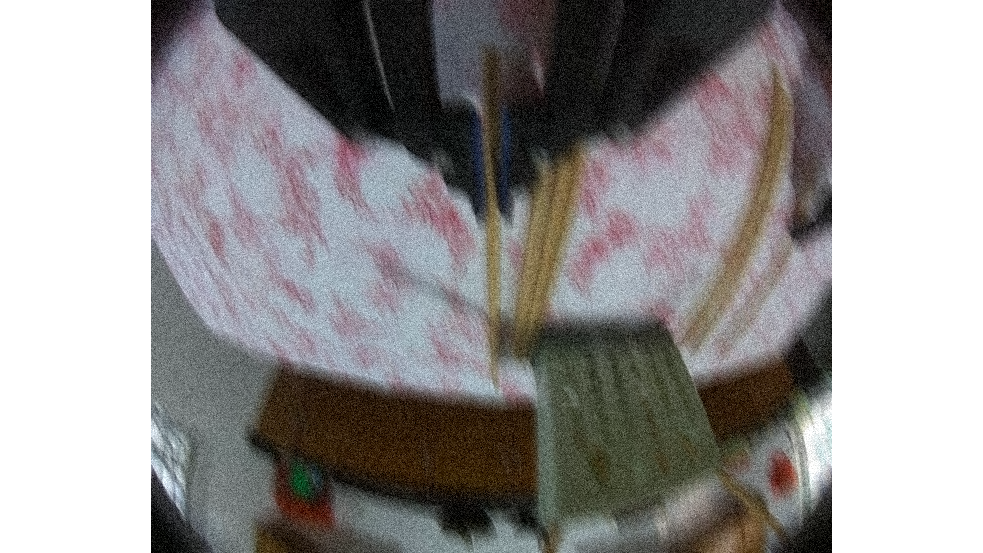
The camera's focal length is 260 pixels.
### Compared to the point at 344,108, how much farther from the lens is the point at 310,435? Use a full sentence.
The depth of the point at 310,435 exceeds that of the point at 344,108 by 0.924 m.

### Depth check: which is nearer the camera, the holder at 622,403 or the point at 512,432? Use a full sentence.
Of the holder at 622,403 and the point at 512,432, nearest the camera position is the holder at 622,403.

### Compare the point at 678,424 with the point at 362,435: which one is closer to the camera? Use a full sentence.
Checking the point at 678,424 against the point at 362,435, the one with less depth is the point at 678,424.

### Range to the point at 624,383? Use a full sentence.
From the viewpoint of this photo, the point at 624,383 is 0.160 m away.

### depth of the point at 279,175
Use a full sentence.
Looking through the camera, the point at 279,175 is about 0.116 m away.

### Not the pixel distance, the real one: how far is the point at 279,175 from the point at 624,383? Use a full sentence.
Measured in 3D, the distance from the point at 279,175 to the point at 624,383 is 0.275 m.

